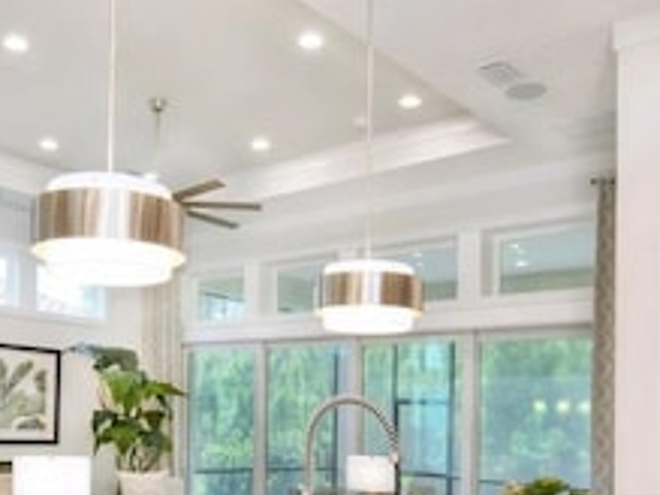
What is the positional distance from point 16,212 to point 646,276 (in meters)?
5.63

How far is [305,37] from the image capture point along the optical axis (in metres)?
5.22

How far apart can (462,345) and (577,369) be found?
0.91m

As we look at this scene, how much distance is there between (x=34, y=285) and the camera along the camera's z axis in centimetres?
829

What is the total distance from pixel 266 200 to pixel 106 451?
296cm

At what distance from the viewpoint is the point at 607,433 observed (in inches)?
250

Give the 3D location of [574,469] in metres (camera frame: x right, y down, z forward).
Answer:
(1.66, 1.56, 6.73)

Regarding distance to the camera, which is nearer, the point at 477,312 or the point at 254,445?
the point at 477,312

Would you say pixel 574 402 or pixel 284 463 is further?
pixel 284 463

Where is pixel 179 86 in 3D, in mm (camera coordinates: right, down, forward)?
(-991, -1039, 5841)

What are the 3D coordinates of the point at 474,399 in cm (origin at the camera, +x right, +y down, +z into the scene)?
(106, 117, 720)

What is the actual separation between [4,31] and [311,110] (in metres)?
2.23

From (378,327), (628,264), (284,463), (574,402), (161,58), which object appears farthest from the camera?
(284,463)

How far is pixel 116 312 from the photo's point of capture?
355 inches

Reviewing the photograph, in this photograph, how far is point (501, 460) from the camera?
7023 mm

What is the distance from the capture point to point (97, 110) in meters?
6.21

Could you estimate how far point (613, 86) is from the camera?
543 cm

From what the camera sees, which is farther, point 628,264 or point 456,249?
point 456,249

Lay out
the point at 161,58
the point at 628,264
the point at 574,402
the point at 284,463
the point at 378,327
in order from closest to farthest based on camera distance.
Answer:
the point at 378,327
the point at 628,264
the point at 161,58
the point at 574,402
the point at 284,463

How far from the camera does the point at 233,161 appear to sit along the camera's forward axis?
7508 mm

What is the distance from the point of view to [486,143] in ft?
21.7

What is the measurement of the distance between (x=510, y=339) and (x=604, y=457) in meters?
1.15

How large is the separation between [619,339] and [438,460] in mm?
3130
